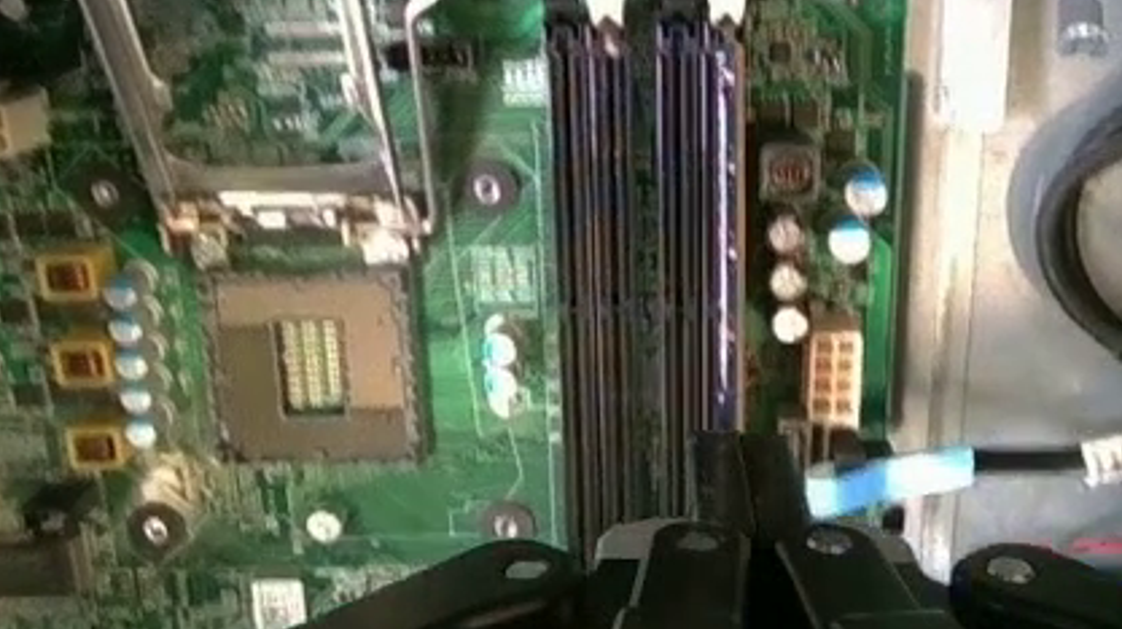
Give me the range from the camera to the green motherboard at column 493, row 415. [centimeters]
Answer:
22.0 cm
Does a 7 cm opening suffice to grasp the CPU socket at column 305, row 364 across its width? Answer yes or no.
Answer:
Yes
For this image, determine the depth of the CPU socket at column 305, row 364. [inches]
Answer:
8.5 in
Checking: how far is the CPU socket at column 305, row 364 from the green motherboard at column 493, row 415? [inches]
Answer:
1.6 in
